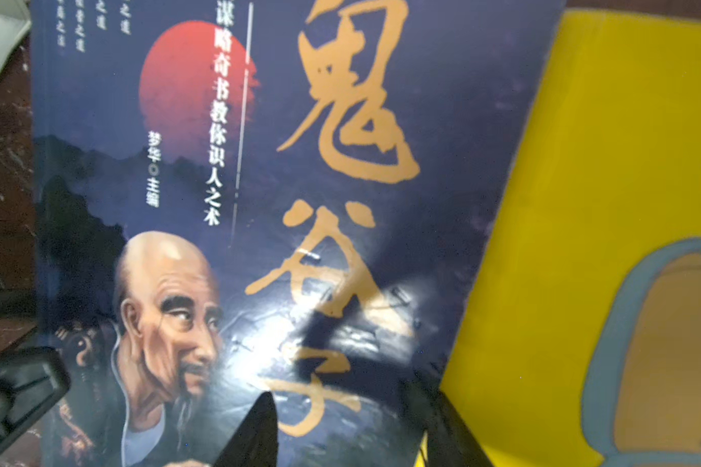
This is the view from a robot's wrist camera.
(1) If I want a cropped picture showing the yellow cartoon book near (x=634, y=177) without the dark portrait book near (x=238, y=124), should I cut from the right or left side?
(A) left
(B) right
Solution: A
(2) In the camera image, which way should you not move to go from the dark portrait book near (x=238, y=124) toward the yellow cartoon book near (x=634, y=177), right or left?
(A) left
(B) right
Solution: A
